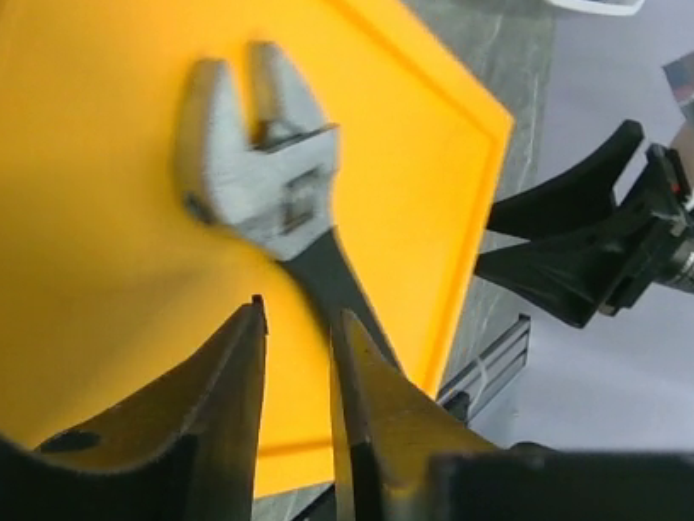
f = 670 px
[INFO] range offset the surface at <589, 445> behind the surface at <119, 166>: 75.7 cm.
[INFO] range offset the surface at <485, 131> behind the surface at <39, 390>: 14.7 cm.
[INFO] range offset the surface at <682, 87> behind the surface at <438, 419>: 27.5 cm.
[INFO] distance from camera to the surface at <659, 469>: 3.4 cm.
